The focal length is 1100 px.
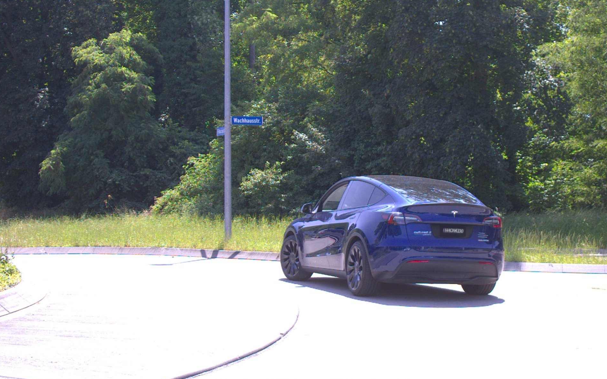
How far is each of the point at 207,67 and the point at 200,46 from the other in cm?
121

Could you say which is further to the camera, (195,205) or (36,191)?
(36,191)

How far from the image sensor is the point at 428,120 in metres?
34.3

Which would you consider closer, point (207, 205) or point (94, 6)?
point (207, 205)

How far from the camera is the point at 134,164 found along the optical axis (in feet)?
158

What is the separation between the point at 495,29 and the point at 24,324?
77.8 feet

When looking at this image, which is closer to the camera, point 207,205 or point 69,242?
point 69,242

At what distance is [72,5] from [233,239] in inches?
1272

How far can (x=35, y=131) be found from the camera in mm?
54081

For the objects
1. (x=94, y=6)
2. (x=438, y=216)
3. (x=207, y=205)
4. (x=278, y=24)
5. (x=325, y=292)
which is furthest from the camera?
(x=94, y=6)

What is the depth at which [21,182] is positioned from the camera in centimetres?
5815

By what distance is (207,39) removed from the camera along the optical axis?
53.0 metres

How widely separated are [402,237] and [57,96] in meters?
43.1

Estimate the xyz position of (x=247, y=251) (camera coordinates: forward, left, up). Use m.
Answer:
(24.46, 1.25, -1.38)

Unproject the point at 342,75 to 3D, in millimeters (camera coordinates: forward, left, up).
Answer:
(43075, -1519, 4443)

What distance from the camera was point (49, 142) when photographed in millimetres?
55311

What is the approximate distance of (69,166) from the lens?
151 ft

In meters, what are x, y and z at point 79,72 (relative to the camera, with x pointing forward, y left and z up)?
(56.39, 11.48, 5.96)

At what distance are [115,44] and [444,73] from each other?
70.8 ft

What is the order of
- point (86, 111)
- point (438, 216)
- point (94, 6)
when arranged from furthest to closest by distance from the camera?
point (94, 6), point (86, 111), point (438, 216)

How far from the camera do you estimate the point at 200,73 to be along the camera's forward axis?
182 feet

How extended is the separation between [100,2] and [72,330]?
148ft

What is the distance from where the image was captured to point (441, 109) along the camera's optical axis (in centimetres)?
3411
